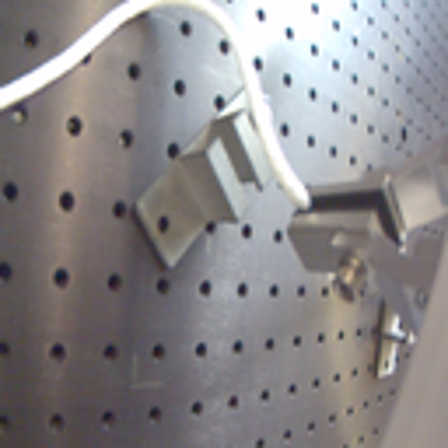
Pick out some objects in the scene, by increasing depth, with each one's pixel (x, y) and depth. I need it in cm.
metal bracket: [208, 180], 16.2 cm
metal bracket: [390, 337], 28.5 cm

